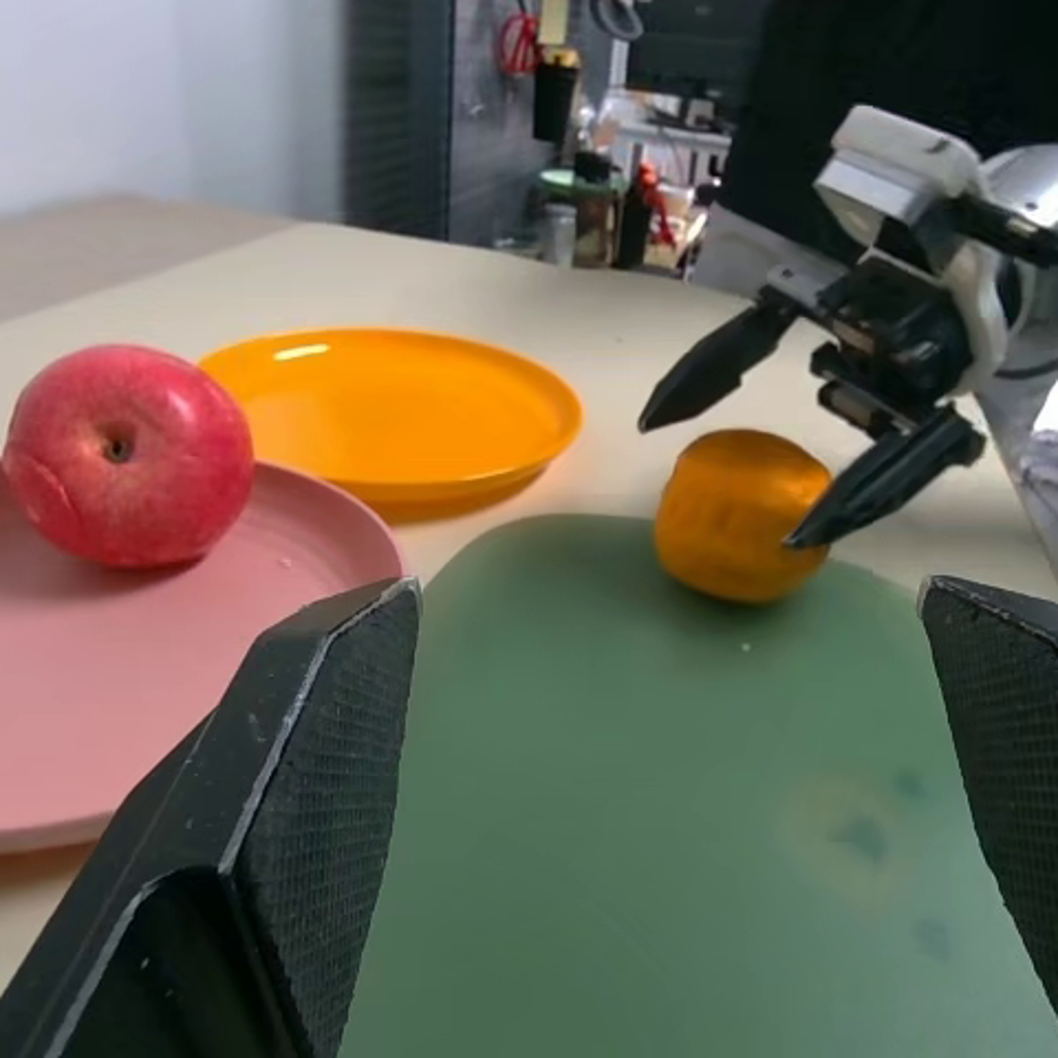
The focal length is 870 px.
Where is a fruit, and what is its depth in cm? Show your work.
Pixel: (128, 452)
Edges: (104, 563), (156, 351)
Size in the image = sqrt((156 - 104)^2 + (563 - 351)^2) = 218 px
Real size: about 7.4 cm
Distance = focal length * real size / size in the image = 870 * 7.4 / 218 = 29.5 cm
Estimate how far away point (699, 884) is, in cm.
22.4
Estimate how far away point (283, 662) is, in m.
0.074
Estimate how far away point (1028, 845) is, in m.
0.079
